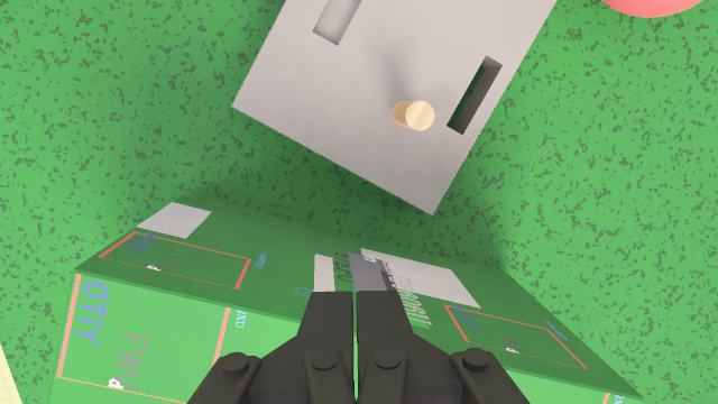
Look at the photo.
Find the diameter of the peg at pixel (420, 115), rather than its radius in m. 0.012
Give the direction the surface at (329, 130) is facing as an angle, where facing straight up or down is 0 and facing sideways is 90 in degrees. 0
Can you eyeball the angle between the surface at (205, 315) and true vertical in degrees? 90
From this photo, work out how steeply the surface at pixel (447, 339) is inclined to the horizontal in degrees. 90
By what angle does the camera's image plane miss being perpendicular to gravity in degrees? 10
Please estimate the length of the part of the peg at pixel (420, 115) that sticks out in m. 0.045
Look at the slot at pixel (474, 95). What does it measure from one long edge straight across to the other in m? 0.009
